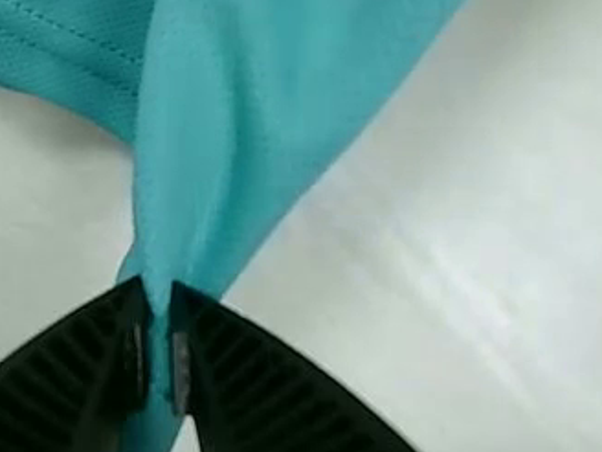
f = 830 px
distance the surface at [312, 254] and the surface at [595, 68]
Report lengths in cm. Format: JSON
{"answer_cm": 7.6}
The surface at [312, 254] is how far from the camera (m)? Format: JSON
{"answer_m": 0.207}
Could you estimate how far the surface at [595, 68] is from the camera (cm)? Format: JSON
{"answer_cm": 17.7}
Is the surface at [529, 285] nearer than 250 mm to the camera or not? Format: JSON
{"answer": true}
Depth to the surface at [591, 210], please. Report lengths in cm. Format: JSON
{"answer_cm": 18.8}
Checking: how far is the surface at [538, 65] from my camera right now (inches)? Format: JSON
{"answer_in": 7.1}
